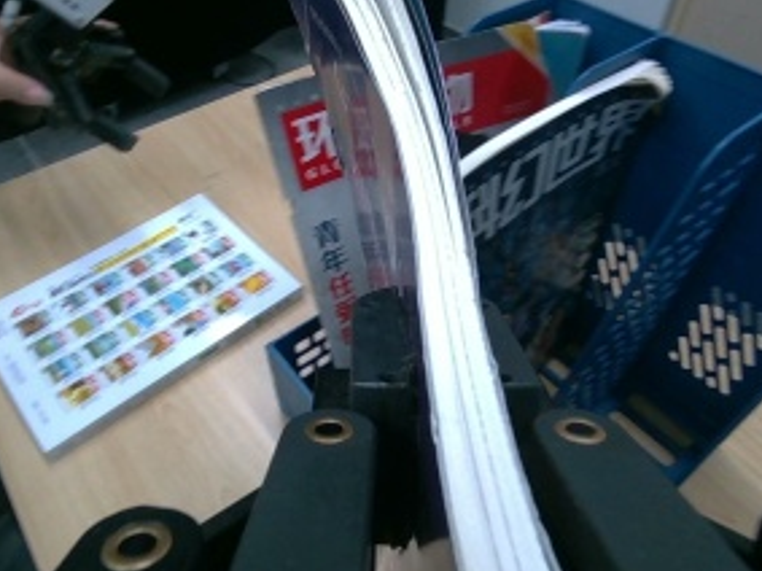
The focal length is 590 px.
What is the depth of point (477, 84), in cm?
38.0
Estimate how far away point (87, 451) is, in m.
0.47
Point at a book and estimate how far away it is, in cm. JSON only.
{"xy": [98, 332], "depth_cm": 53.2}
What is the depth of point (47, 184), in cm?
70.1
